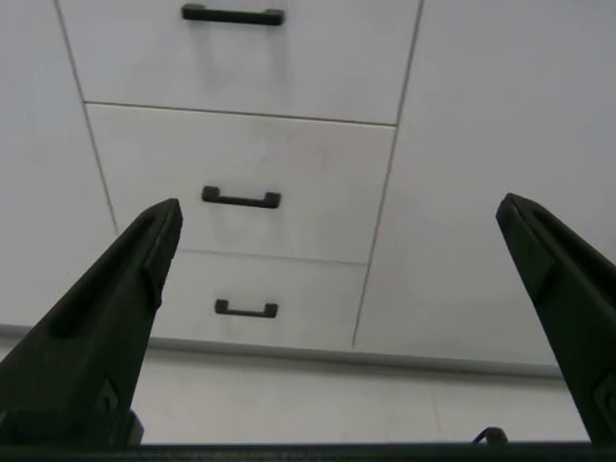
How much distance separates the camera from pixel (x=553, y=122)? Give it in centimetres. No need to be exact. 50
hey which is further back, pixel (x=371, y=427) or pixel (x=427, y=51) pixel (x=371, y=427)
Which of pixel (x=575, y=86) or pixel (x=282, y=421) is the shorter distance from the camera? pixel (x=575, y=86)
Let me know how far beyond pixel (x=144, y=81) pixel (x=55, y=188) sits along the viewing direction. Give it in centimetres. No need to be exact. 10
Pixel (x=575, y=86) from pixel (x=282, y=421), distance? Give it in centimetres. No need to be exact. 68
